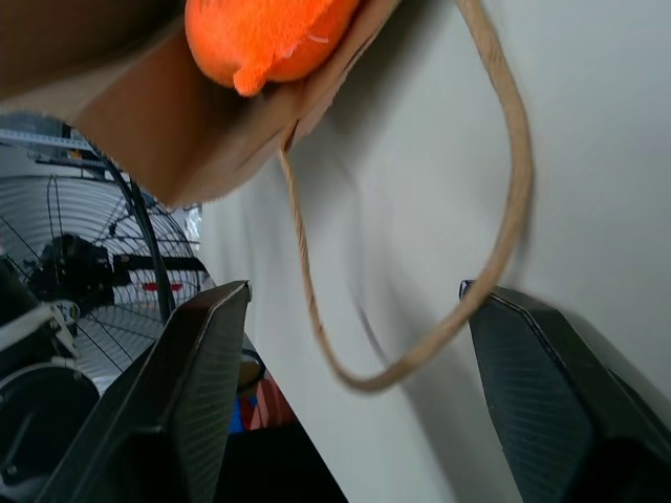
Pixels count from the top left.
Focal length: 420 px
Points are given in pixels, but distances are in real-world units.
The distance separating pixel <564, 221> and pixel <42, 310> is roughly 31.1cm.
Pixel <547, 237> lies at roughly 8.8cm from the camera.
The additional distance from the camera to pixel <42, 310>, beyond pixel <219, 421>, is 20.2cm.
